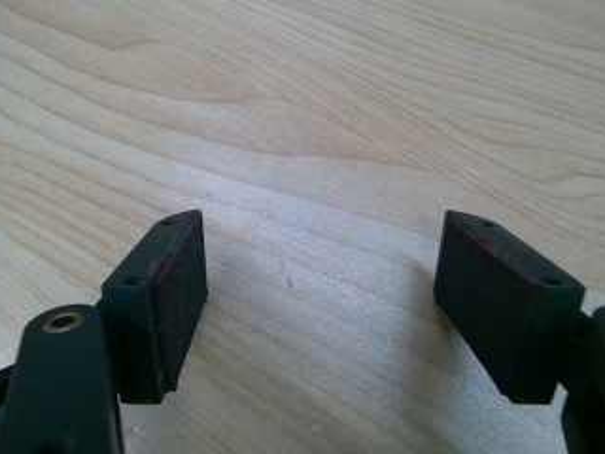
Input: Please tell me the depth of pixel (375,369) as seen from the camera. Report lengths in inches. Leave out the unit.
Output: 4.2
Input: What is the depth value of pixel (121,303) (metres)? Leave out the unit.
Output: 0.064
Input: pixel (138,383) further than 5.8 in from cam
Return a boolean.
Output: false
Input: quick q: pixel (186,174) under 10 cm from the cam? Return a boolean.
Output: false
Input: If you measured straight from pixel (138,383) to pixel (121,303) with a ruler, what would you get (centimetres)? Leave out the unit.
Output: 1.5
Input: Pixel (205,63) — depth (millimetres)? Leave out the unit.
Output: 152
